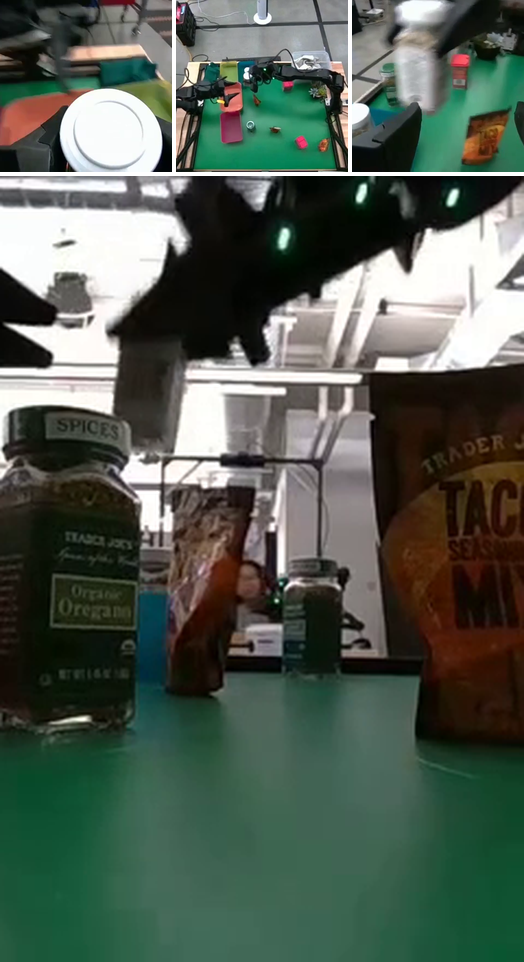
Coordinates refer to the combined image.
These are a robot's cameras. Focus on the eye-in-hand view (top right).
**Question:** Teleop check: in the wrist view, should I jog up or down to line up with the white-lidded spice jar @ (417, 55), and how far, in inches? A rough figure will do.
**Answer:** up 1

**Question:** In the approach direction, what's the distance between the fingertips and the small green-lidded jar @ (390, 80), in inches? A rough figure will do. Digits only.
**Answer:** 10

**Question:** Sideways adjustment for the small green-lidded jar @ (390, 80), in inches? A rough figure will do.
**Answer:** left 6

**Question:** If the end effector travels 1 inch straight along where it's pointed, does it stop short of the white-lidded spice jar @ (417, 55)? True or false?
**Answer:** true

